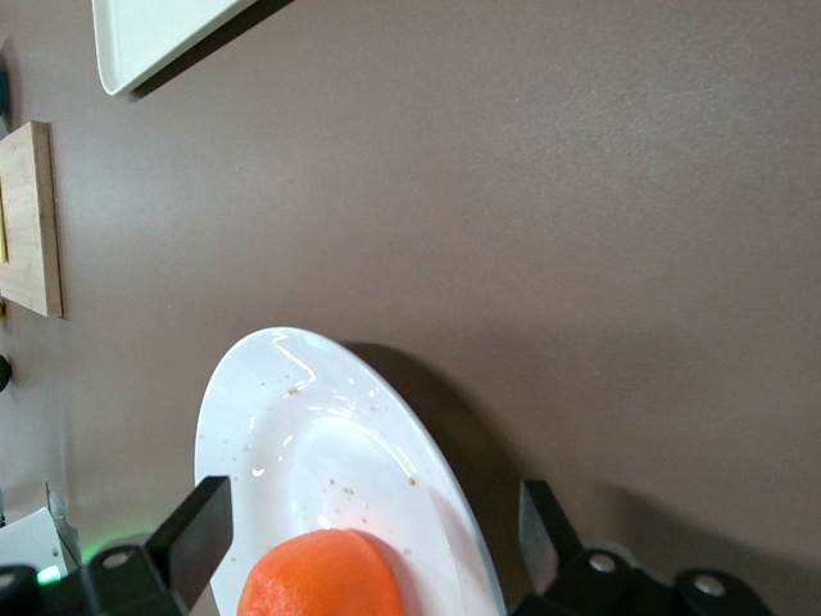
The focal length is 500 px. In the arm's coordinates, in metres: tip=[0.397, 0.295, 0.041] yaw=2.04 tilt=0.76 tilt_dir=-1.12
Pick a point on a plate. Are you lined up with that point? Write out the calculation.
Plate: at (321, 448)
Where the gripper would land if lowered straight down: (473, 447)
Gap right in the picture ≈ -0.089 m
Gap up in the picture ≈ -0.021 m
Picture right, in the arm's axes = (cos(yaw), sin(yaw)) = (cos(2.04), sin(2.04)) = (-0.452, 0.892)
Picture up, in the arm's axes = (-sin(yaw), cos(yaw)) = (-0.892, -0.452)
Move = gap right × picture right + gap up × picture up = -0.089 × (-0.452, 0.892) + (-0.021) × (-0.892, -0.452) = (0.059, -0.070) m
Target = tip + move = (0.397, 0.295) + (0.059, -0.070) = (0.456, 0.225) m
Distance to move = √(0.059² + (-0.070)²) = 0.092 m
Lined up (within 0.02 m)? 0.092 ≥ 0.02, so no
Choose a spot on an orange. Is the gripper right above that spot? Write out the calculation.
Orange: at (323, 571)
Where the gripper would land if lowered straight down: (473, 447)
Gap right in the picture ≈ -0.047 m
Gap up in the picture ≈ -0.055 m
Picture right, in the arm's axes = (cos(yaw), sin(yaw)) = (cos(2.04), sin(2.04)) = (-0.452, 0.892)
Picture up, in the arm's axes = (-sin(yaw), cos(yaw)) = (-0.892, -0.452)
Move = gap right × picture right + gap up × picture up = -0.047 × (-0.452, 0.892) + (-0.055) × (-0.892, -0.452) = (0.070, -0.017) m
Target = tip + move = (0.397, 0.295) + (0.070, -0.017) = (0.467, 0.278) m
Distance to move = √(0.070² + (-0.017)²) = 0.072 m
Lined up (within 0.02 m)? 0.072 ≥ 0.02, so no
